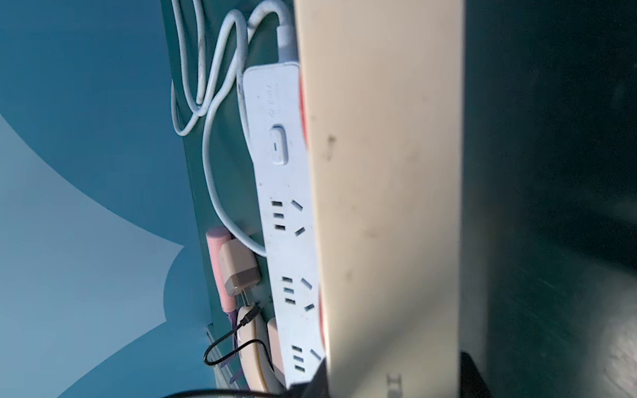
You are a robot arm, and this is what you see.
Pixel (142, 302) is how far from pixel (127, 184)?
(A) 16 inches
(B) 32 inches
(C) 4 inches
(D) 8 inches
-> D
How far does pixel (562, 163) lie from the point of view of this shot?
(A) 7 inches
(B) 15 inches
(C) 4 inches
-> C
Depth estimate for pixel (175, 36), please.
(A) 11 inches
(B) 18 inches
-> B
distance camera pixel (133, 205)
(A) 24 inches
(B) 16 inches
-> A
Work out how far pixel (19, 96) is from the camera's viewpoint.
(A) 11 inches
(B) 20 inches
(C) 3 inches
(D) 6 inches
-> B
